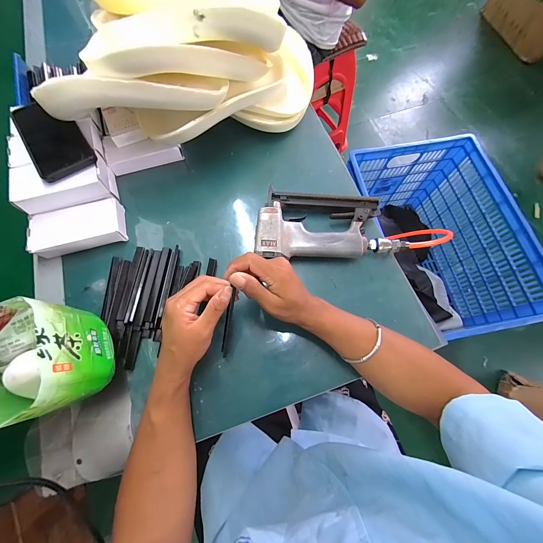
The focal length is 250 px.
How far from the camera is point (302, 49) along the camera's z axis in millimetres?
477

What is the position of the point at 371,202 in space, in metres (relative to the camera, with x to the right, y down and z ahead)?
(0.161, -0.110, 0.410)

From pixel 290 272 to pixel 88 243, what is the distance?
335mm

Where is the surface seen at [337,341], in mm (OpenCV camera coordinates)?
(80, 86, 310)

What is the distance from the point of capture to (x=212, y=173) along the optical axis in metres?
0.450

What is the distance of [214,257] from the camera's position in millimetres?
396

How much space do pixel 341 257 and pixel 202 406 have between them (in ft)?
0.917

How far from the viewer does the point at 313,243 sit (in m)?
0.375

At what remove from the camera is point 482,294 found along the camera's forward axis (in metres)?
1.013

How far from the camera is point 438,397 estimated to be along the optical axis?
0.284 metres

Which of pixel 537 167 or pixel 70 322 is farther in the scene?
pixel 537 167

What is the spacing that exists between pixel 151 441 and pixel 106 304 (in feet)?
0.657

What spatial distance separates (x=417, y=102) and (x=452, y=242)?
106.1 centimetres

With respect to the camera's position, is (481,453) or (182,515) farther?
(182,515)

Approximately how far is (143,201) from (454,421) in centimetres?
51.2

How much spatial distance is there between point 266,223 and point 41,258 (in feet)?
1.167

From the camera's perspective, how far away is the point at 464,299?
43.32 inches

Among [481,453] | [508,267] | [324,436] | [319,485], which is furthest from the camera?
[508,267]

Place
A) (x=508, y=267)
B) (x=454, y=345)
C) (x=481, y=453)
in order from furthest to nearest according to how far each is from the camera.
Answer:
(x=454, y=345) → (x=508, y=267) → (x=481, y=453)

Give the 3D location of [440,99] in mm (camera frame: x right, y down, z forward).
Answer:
(1084, -1107, 1637)

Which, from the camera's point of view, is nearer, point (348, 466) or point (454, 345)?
point (348, 466)

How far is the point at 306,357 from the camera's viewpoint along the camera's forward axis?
352 millimetres

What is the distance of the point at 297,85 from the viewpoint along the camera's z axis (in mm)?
457
